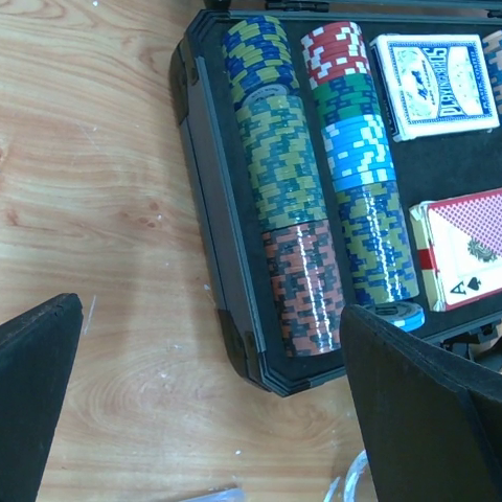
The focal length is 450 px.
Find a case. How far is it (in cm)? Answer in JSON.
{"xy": [473, 159], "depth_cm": 30.1}
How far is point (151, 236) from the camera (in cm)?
26.9
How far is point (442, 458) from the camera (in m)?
0.082
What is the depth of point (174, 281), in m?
0.271
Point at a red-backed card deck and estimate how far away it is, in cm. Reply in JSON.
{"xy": [470, 229], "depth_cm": 27.8}
